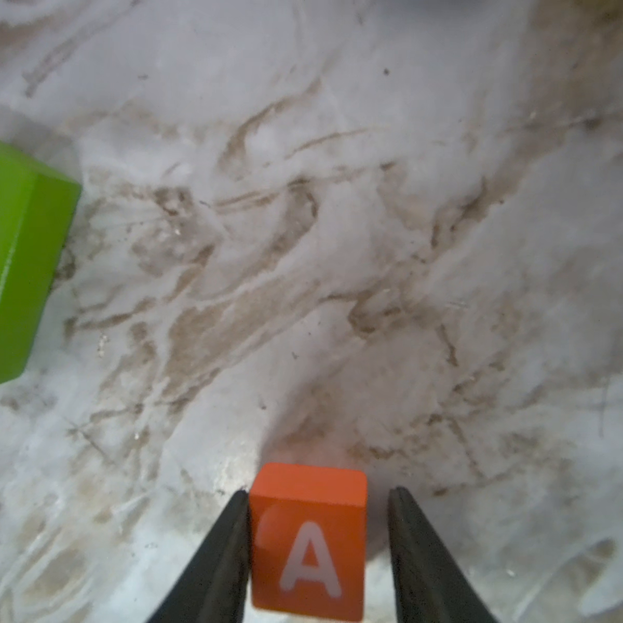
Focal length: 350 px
Operator: What is the distance between the camera and the block at pixel <309, 544>?
[A] 79 mm [B] 46 mm
Robot: [A]
Operator: How far left or right should I steer the arm to line up with the block at pixel <309, 544>?
Robot: Left by 3 mm.
